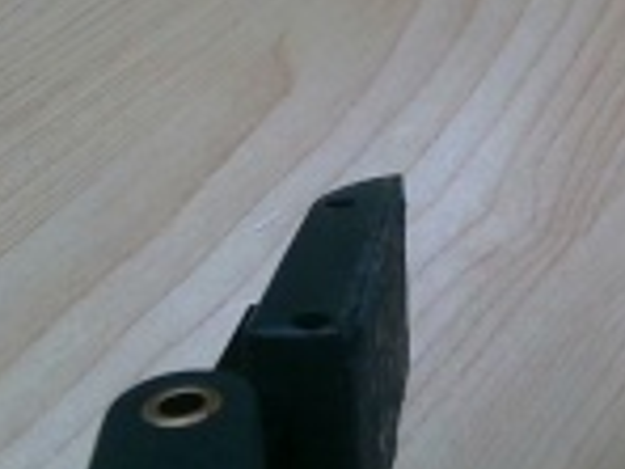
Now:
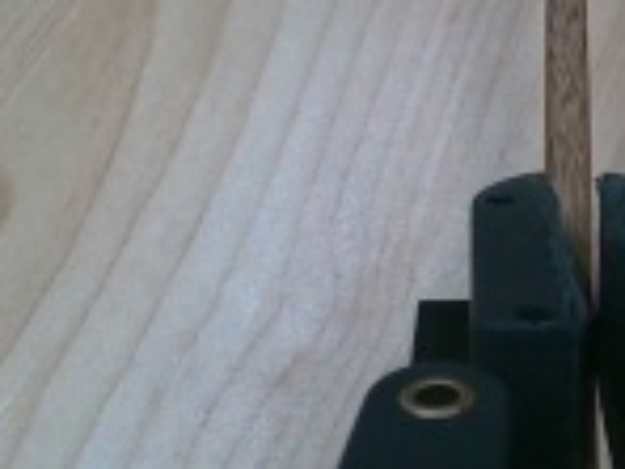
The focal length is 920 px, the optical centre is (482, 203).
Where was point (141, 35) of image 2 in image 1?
out of view
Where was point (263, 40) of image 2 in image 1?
[507, 25]
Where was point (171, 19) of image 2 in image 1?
out of view
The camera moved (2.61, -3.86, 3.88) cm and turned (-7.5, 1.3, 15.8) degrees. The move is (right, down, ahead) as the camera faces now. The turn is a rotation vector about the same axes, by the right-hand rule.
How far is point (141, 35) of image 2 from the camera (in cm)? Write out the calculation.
Same point in image 1: out of view, so can't triangulate
Depth ~ 17.3 cm
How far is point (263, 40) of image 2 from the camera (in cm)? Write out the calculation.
Same point in image 1: (507, 25)
Lens distortion: small
Corrected for the turn = (507, 25) rotated by (7.5, -1.3, -15.8) degrees = (419, -100)
Disparity in x = 419 - 263 = 156 px
Pixels from centre = 419 - 482 = -63 px
Depth = (focal length * move right - pixels from centre * move ahead) / disparity = (920 * 2.61 - (-63) * 3.88) / 156 = (2401.2 - (-244.44)) / 156 = 2645.64 / 156 = 17.0 cm
